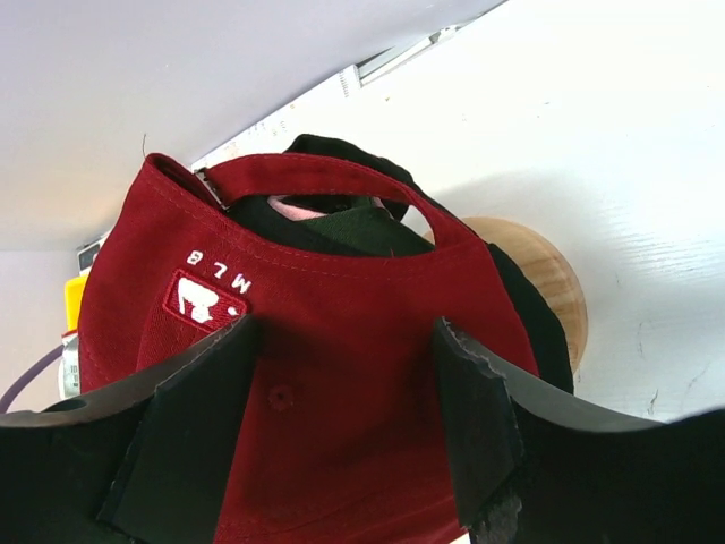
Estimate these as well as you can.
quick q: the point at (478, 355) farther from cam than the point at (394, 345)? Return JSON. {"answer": false}
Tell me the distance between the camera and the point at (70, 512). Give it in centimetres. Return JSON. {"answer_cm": 6.0}
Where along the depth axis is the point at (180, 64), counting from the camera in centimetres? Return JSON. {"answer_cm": 39.9}
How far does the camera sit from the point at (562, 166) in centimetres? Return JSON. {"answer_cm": 30.8}
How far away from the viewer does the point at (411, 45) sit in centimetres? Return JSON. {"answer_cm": 40.2}
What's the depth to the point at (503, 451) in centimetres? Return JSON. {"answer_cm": 7.7}
